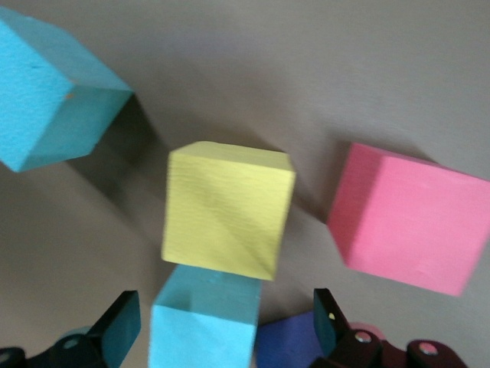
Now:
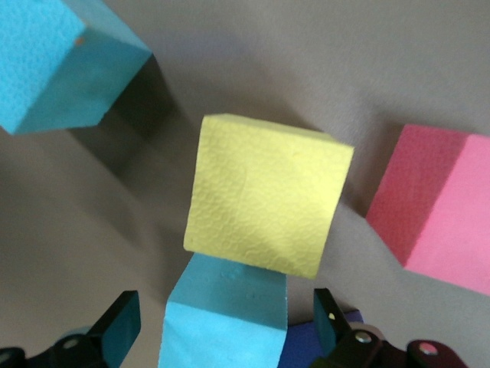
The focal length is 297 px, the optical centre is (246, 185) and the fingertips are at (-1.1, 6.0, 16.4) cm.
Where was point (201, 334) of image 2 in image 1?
[185, 332]
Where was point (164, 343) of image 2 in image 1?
[153, 342]
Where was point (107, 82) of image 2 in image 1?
[95, 121]
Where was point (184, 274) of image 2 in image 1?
[169, 280]
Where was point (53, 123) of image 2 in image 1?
[50, 159]
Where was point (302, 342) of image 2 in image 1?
[278, 336]
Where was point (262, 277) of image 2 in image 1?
[238, 281]
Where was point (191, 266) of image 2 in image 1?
[175, 274]
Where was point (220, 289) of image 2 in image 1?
[201, 292]
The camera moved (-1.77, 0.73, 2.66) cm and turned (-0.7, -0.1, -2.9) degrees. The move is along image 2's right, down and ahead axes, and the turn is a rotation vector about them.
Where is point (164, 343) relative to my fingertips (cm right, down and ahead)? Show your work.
Match in image 1: (153, 342)
Lens distortion: small
Corrected for the turn = (153, 342) rotated by (0.7, 0.1, 2.9) degrees = (146, 332)
Parallax in x = 146 - 164 = -18 px
Pixels from centre = 146 - 246 = -100 px
Depth = (focal length * move right - pixels from centre * move ahead) / parallax = (297 * (-1.77) - (-100) * 2.66) / (-18) = (-525.69 - (-266)) / (-18) = -259.69 / (-18) = 14.4 cm
Right of the camera = (x - centre x) * depth / focal length = (164 - 246) * 14.4 / 297 = -4.0 cm
Down from the camera = (y - centre y) * depth / focal length = (343 - 185) * 14.4 / 297 = 7.7 cm
Offset = (right, down, depth) - fingertips = (-4.0, 7.7, 14.4) - (-1.1, 6.0, 16.4) = (-2.9, 1.7, -2.0) cm
Would closing now pinch that exact spot? maybe
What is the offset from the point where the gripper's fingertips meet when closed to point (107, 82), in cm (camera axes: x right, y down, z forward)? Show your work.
Match in image 1: (95, 121)
Lens distortion: small
Corrected for the turn = (95, 121) rotated by (0.7, 0.1, 2.9) degrees = (99, 110)
Parallax in y = 110 - 82 = 28 px
Pixels from centre = 110 - 185 = -75 px
Depth = (focal length * move down - pixels from centre * move ahead) / parallax = (297 * 0.73 - (-75) * 2.66) / 28 = (216.81 - (-199.5)) / 28 = 416.31 / 28 = 14.9 cm
Right of the camera = (x - centre x) * depth / focal length = (107 - 246) * 14.9 / 297 = -7.0 cm
Down from the camera = (y - centre y) * depth / focal length = (82 - 185) * 14.9 / 297 = -5.2 cm
Offset = (right, down, depth) - fingertips = (-7.0, -5.2, 14.9) - (-1.1, 6.0, 16.4) = (-5.9, -11.2, -1.5) cm
Would closing now pinch that exact spot? no
